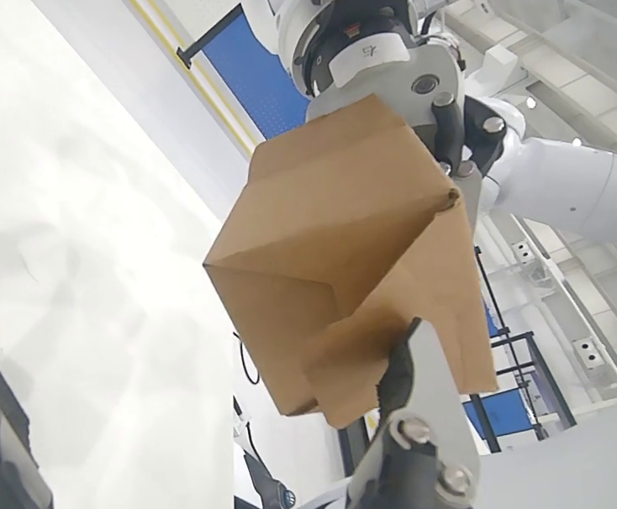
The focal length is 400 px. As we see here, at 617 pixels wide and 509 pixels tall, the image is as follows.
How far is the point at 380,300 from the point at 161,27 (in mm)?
3124

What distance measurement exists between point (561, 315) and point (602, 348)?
54.6 centimetres

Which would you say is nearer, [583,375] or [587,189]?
[587,189]

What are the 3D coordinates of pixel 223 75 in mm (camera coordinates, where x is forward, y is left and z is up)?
(3035, 618, 1322)

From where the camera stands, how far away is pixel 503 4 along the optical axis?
6.42 meters

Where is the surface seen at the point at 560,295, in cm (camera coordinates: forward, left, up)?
(541.1, -286.0, -49.2)

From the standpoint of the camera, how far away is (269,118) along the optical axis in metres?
3.30

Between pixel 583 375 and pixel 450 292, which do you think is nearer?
pixel 450 292

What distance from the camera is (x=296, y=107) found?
3268 millimetres

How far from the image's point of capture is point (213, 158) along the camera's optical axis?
257.7 cm

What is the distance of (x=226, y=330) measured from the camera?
1.795 ft

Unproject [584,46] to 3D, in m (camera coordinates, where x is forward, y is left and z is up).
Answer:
(5.600, -3.137, 2.381)

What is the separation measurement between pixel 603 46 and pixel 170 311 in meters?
6.50

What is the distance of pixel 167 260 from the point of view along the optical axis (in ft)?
1.57

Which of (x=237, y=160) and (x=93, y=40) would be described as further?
(x=237, y=160)

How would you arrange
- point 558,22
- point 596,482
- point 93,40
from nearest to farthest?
point 596,482
point 93,40
point 558,22

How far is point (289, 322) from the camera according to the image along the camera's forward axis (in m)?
0.14

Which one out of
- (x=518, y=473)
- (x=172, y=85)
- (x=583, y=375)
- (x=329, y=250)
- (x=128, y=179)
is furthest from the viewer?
(x=583, y=375)

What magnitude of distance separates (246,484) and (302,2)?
2.845 feet

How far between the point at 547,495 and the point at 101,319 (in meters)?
0.44

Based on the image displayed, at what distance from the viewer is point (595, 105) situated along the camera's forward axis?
549.4 cm

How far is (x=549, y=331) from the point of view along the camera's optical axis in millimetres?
5213

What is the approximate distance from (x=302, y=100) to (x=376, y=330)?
3309 mm
